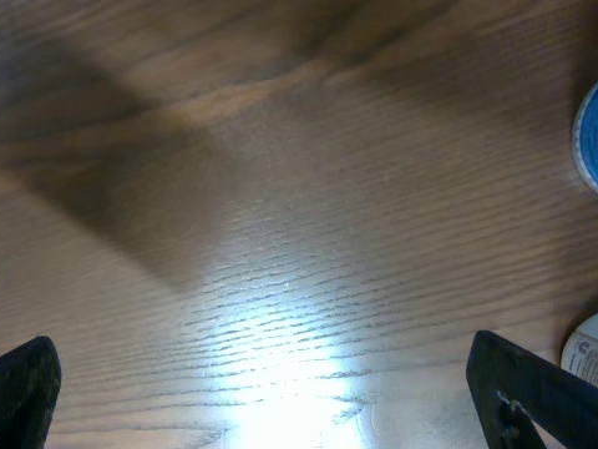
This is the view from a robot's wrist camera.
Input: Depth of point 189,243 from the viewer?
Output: approx. 23.4 centimetres
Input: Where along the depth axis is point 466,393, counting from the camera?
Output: approx. 23.2 centimetres
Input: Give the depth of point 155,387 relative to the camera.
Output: approx. 25.0 centimetres
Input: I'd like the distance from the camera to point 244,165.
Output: approx. 22.5 centimetres
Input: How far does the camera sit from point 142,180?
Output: approx. 23.1 centimetres
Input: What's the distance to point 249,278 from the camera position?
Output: approx. 23.4 centimetres
